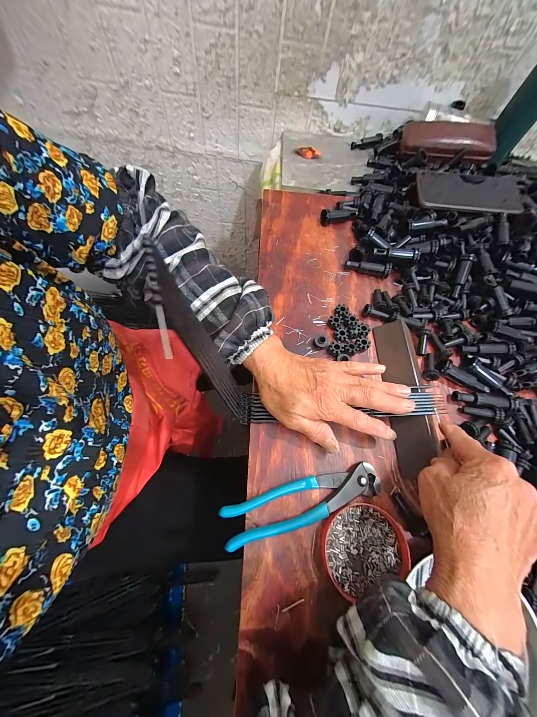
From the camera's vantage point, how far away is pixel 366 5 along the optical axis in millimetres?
410

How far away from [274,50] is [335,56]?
0.113 meters

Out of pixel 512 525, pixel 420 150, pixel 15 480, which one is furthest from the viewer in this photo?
pixel 420 150

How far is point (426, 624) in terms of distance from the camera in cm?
14.6

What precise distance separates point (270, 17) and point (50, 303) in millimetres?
619

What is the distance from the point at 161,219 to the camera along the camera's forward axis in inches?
9.49

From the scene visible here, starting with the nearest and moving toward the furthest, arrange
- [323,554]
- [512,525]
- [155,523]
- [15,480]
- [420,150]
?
1. [15,480]
2. [512,525]
3. [323,554]
4. [155,523]
5. [420,150]

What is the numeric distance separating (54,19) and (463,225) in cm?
77.9

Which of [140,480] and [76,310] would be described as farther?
[140,480]

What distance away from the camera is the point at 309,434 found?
0.264m

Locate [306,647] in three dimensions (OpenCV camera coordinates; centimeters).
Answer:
(3.3, 25.0, 21.7)

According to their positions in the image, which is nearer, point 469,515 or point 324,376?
point 469,515

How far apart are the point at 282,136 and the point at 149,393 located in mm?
640

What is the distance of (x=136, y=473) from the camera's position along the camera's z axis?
1.263 feet

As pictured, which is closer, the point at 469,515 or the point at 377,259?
the point at 469,515

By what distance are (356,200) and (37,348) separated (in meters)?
0.506

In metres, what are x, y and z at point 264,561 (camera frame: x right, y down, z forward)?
(-0.003, 0.192, 0.238)

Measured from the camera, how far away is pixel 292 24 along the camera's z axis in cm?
43.7

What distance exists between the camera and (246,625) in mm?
218

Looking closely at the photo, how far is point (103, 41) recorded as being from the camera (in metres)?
0.456

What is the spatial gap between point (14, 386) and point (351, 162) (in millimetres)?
686

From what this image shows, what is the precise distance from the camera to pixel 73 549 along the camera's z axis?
171 millimetres

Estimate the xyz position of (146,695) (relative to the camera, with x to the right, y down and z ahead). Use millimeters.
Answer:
(-287, 795, 591)
